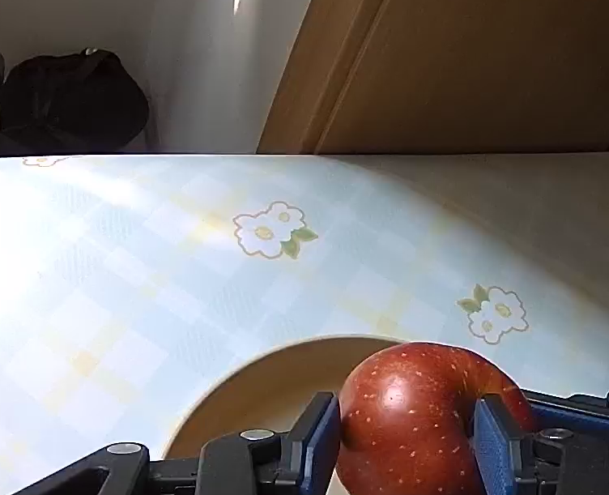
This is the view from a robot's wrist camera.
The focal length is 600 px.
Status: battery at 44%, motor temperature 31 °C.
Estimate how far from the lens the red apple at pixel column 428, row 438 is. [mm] around 138 millimetres
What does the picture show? A gripper with dark jaws holds a red apple over a round, tan dish on a table with a floral cloth.
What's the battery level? 44%
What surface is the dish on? It is on a table covered with a pale checked, floral cloth.
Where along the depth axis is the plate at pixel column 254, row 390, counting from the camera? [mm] around 235 millimetres
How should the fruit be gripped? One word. Gently
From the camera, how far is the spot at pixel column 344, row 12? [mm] around 332 millimetres
